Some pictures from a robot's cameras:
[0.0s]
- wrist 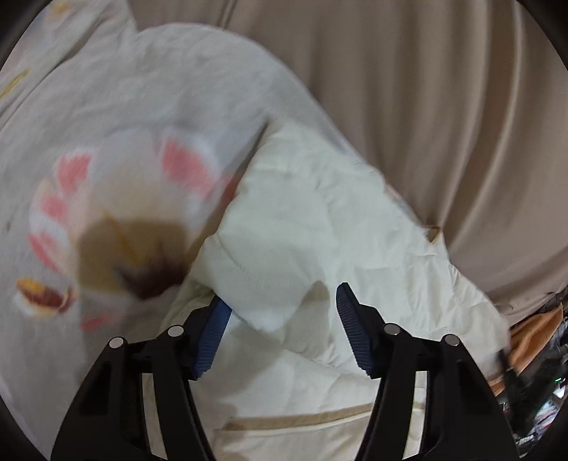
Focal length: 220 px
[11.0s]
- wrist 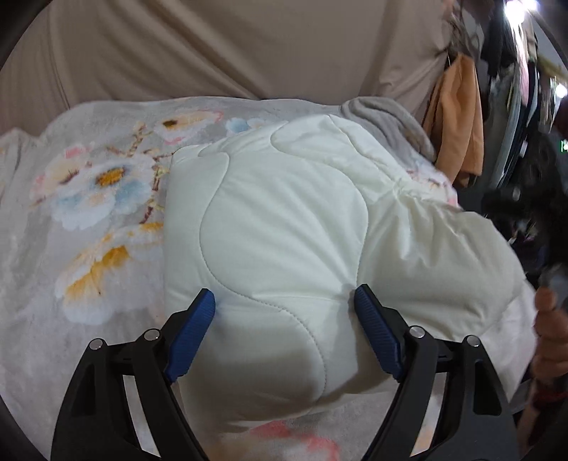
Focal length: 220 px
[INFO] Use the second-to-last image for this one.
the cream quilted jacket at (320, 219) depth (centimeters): 19.1
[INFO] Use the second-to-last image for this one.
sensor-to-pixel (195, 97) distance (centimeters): 18.8
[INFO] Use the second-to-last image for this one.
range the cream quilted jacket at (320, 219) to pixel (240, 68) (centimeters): 21.2
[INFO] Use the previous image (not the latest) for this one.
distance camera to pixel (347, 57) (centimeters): 22.2
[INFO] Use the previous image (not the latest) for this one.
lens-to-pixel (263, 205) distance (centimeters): 15.2
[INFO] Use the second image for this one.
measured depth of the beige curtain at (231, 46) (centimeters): 40.8
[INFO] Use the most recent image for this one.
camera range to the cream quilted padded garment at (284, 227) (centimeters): 13.2
